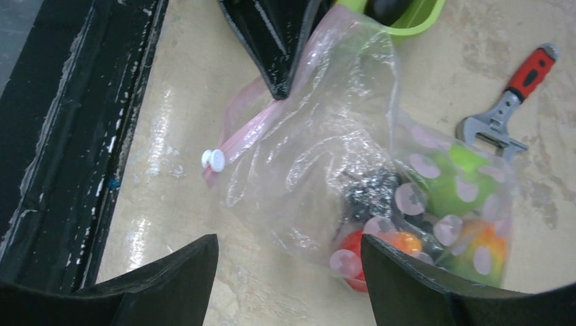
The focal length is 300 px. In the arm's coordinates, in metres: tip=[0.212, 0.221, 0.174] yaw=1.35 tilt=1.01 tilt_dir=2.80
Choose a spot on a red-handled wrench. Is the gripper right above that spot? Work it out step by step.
Red-handled wrench: pixel (519, 92)
Spot straight below the gripper: (260, 243)
Offset right in the image ≈ 0.355 m
Offset up in the image ≈ 0.198 m
Image right, in the arm's axes = (cos(yaw), sin(yaw)) = (cos(1.35), sin(1.35)) = (0.219, 0.976)
Image up, in the arm's axes = (-sin(yaw), cos(yaw)) = (-0.976, 0.219)
Move = offset right × image right + offset up × image up = 0.355 × (0.219, 0.976) + 0.198 × (-0.976, 0.219) = (-0.116, 0.390) m
New position = tip + move = (0.212, 0.221) + (-0.116, 0.390) = (0.096, 0.611) m
Distance to move = √((-0.116)² + 0.390²) = 0.407 m
Lined up (within 0.02 m)? 0.407 ≥ 0.02, so no
